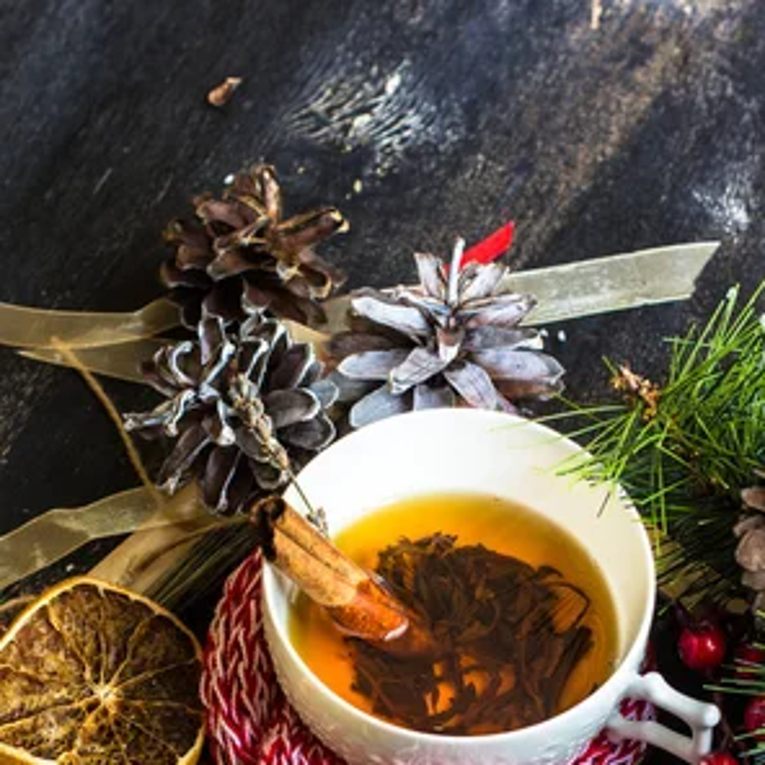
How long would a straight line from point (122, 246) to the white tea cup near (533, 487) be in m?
0.169
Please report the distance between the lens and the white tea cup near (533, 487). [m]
0.749
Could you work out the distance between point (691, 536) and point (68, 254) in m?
0.215
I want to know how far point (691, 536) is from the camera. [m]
0.748
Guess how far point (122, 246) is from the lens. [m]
0.836
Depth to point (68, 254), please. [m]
0.832
